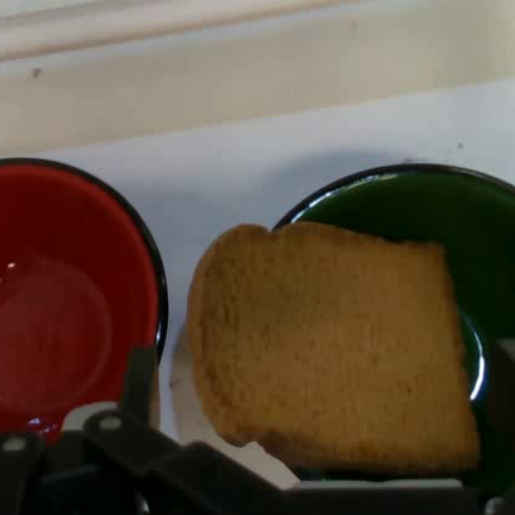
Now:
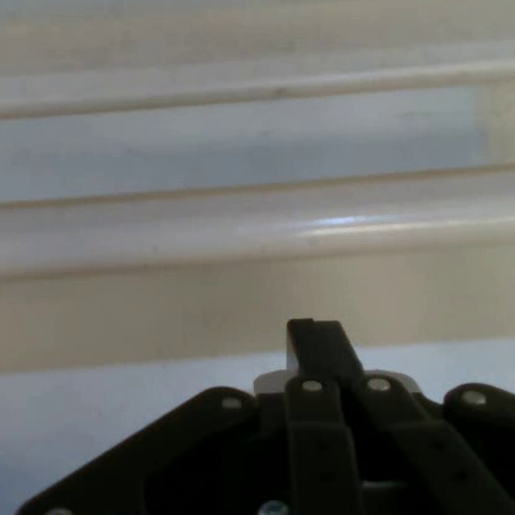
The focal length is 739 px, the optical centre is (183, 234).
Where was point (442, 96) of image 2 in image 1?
out of view
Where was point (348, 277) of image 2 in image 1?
[385, 56]
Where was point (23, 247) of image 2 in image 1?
[179, 8]
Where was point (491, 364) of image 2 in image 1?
[484, 100]
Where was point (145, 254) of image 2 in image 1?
[247, 6]
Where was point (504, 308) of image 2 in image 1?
[494, 64]
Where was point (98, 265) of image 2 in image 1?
[221, 16]
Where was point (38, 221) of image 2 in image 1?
out of view
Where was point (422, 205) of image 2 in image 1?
out of view
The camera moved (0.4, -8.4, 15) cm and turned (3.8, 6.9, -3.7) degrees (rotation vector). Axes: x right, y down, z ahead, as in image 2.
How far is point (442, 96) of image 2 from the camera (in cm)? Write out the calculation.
In image 1: out of view, so can't triangulate
Depth by eye ≈ 31.6 cm
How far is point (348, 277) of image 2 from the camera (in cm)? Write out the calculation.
In image 1: (385, 56)
Lens distortion: small
Without the rotation = (385, 56) rotated by (-3.8, -6.9, 3.7) degrees = (299, 121)
Disparity in y = 121 − 277 = -156 px
Pixels from centre = 121 − 234 = -113 px
Depth = (focal length × move down − pixels from centre × move ahead) / disparity = (739 × (-8.4) − (-113) × 15) / (-156) = (-6207.6 − (-1695)) / (-156) = -4512.6 / (-156) = 28.9 cm
